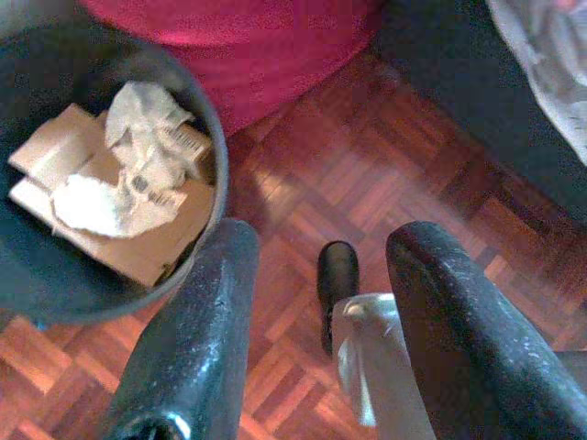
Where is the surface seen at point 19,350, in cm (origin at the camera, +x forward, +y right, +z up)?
(64.2, -48.0, -23.0)

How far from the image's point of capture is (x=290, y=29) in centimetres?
45.1

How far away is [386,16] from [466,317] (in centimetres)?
59.1

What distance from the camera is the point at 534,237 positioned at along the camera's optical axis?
648 millimetres

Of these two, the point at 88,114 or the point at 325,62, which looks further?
the point at 325,62

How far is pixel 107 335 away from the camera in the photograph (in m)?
0.641

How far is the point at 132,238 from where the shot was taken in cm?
49.3

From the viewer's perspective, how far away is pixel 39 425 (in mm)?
638

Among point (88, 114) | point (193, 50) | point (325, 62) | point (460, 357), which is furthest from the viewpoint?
point (325, 62)

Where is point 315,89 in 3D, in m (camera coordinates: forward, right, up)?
(0.658, 0.038, 0.232)

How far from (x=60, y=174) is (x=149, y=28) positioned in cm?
23.1

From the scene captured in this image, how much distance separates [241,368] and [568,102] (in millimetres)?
490

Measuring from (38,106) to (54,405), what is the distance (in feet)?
1.679

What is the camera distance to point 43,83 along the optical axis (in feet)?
1.416

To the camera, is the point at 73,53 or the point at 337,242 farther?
the point at 337,242

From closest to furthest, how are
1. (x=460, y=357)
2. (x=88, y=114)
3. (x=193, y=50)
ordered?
(x=460, y=357) < (x=193, y=50) < (x=88, y=114)

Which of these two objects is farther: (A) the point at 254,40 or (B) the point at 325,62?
(B) the point at 325,62

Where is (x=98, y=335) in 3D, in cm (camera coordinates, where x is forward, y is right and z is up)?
(64.1, -34.2, -20.3)

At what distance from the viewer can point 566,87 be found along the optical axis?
1.296ft

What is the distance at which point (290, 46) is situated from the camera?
1.581 ft

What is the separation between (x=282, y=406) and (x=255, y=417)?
0.051 meters

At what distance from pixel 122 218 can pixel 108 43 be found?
21.3 centimetres

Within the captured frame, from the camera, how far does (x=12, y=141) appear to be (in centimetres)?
44.3
